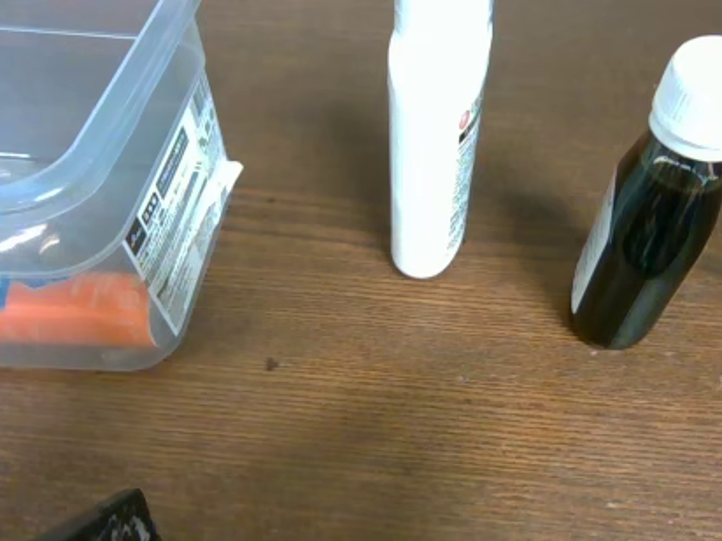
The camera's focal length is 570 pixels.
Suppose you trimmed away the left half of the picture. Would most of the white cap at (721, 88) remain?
yes
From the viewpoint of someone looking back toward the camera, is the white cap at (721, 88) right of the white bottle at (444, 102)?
no
